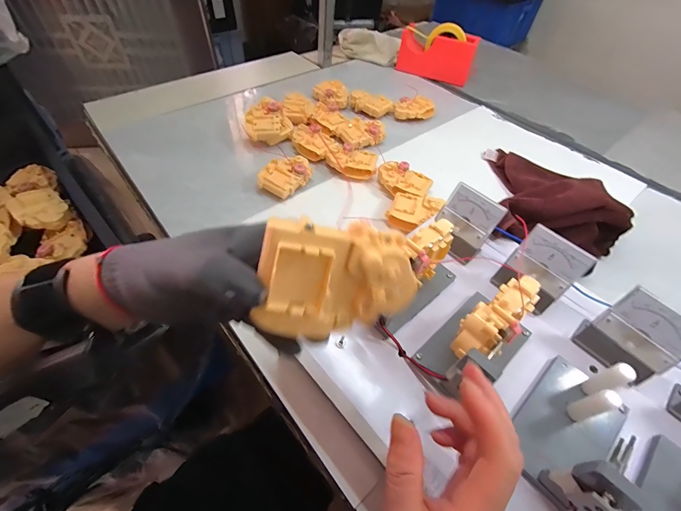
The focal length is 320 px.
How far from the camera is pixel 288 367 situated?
1.251ft

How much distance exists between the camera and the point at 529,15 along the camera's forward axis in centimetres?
183.4

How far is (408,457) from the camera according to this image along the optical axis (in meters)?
0.187

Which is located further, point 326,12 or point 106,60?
point 106,60

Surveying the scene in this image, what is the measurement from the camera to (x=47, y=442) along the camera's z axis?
0.449m

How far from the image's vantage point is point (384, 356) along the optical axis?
1.071ft

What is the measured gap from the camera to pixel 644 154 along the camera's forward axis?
0.733 meters

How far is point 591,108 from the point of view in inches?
33.25

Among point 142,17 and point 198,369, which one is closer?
point 198,369

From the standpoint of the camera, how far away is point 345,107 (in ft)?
2.419

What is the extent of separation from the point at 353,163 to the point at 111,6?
4.857ft

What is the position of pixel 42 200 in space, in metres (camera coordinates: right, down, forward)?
(-0.490, -0.090, 0.522)

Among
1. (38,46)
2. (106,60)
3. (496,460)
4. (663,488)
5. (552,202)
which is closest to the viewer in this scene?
(496,460)

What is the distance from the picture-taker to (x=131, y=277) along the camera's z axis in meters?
0.199

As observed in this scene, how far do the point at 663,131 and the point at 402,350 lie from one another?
3.215ft

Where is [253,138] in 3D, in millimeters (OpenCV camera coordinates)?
(-166, -222, 605)

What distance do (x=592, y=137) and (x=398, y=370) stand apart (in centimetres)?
79.4

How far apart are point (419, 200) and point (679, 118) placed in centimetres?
91.2

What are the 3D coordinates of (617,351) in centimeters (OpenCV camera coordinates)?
(28.1, 9.8, 32.2)

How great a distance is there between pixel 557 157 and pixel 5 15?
1.225m

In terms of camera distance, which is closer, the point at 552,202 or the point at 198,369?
the point at 552,202

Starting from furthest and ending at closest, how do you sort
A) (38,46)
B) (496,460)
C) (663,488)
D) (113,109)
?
1. (38,46)
2. (113,109)
3. (663,488)
4. (496,460)

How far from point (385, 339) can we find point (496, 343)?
0.111 m
